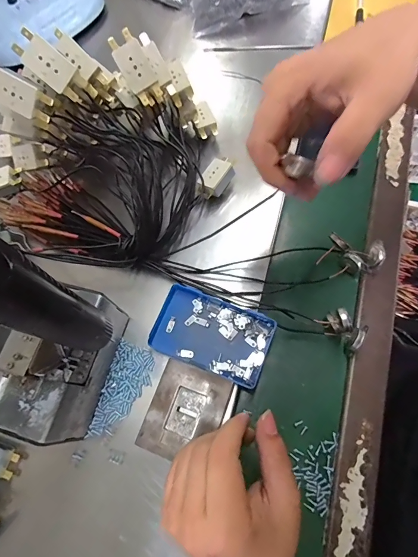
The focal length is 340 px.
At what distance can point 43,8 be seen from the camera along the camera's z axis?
0.52 m

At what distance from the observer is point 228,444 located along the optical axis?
21.8cm

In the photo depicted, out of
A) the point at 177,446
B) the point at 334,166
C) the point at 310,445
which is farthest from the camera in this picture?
the point at 310,445

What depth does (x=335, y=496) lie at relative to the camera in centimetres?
30.5

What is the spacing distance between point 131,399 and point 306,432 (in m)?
0.17

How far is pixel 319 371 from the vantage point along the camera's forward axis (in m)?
0.35

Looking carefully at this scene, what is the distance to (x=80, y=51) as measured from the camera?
0.31m

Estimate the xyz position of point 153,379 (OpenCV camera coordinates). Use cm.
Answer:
(-5.5, 10.0, 33.4)

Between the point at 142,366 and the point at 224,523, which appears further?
the point at 142,366

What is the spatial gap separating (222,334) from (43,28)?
21.58 inches

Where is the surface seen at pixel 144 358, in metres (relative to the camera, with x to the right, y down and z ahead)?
(-0.065, 0.081, 0.341)

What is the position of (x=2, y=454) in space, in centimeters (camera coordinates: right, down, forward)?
(-19.1, 16.3, 31.1)

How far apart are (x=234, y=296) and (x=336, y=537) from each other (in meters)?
0.23

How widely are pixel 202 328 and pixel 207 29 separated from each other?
48.0 cm

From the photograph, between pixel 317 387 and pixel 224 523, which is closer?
pixel 224 523

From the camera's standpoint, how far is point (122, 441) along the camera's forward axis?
0.32 metres

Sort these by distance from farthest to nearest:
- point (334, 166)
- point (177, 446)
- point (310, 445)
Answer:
point (310, 445), point (177, 446), point (334, 166)

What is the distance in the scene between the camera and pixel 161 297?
0.37 meters

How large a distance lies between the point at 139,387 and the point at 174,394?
46 mm

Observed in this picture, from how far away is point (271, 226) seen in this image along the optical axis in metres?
0.38

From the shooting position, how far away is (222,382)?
0.30 m

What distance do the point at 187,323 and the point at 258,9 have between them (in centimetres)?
50.8
